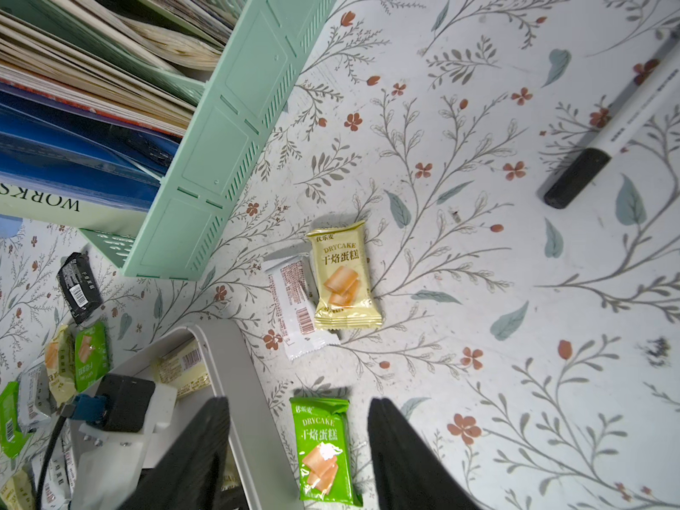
The fingertips would draw even with the green packet seen at (323,450) after a forward move of 3 inches.
Measured sideways from the fingers, the position of the black-capped pen seen at (612,132) is 8 inches to the right.
You point straight at the green packet seen at (323,450) after moving 1 inch to the right and 6 inches down.
Looking down the gripper's axis, the fingertips are behind the yellow packet seen at (342,276) by 6 inches.
The forward distance from the fingertips along the tool axis to the black-capped pen seen at (612,132) is 5 inches.
